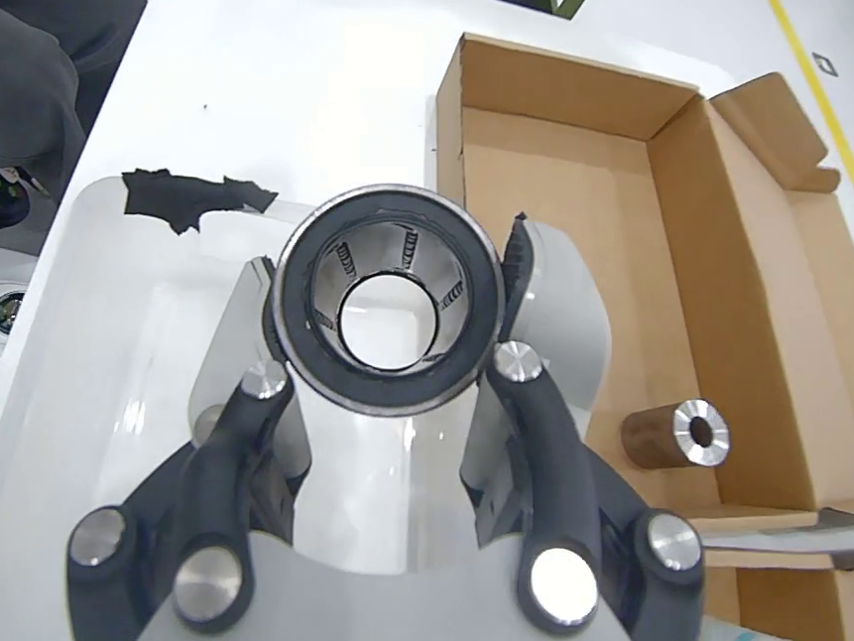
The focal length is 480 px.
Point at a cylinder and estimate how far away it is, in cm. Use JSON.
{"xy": [685, 432], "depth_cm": 27.3}
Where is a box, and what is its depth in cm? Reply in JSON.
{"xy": [703, 217], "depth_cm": 36.6}
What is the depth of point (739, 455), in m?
0.305
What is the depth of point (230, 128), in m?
0.347
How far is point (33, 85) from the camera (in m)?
0.440
